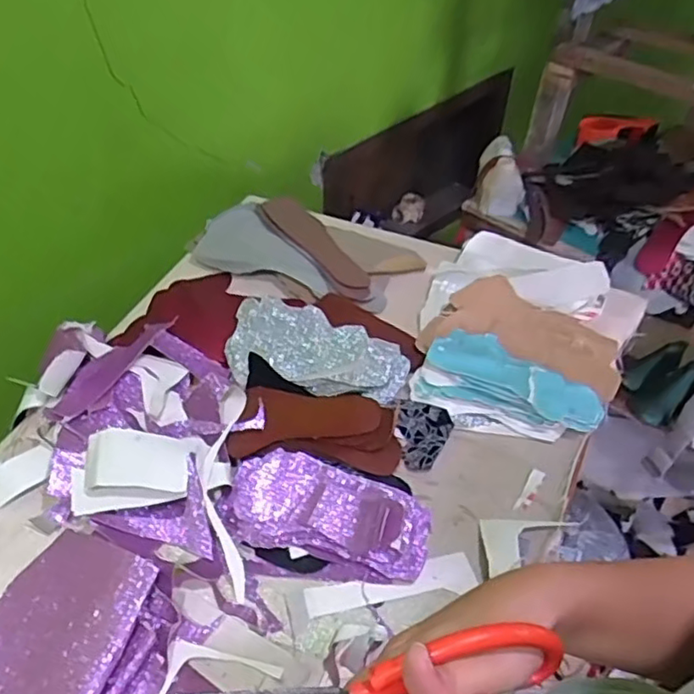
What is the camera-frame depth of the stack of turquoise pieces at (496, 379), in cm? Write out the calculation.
Edge pixels: (429, 347), (593, 431)
Real size across the line of sight ≈ 21.3 cm
Size in the image = √((593 - 429)² + (431 - 347)²) = 184 px
Focal length ≈ 630 px
Depth = focal length · real size / size in the image = 630 · 21.3 / 184 = 72.9 cm
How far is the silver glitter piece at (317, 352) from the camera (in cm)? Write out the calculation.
Edge pixels: (229, 337), (410, 364)
Real size across the line of sight ≈ 22.2 cm
Size in the image = √((410 - 229)² + (364 - 337)²) = 183 px
Depth = focal length · real size / size in the image = 630 · 22.2 / 183 = 76.4 cm
